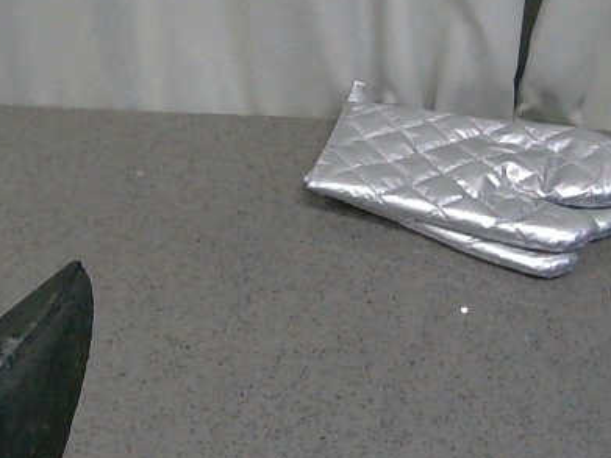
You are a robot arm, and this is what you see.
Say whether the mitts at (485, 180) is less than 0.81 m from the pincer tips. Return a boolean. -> true
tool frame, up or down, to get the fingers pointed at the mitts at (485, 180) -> down
